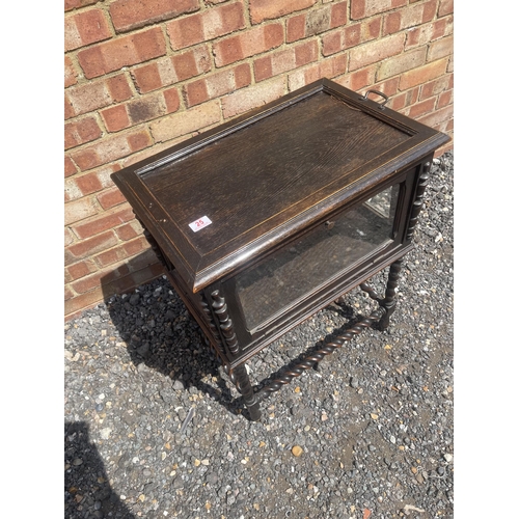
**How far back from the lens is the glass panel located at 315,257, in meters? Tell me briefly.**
Looks like 1.18 meters.

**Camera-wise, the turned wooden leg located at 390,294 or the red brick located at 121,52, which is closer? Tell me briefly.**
The red brick is nearer the lens.

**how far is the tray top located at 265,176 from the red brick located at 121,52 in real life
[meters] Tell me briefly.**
Roughly 0.46 meters.

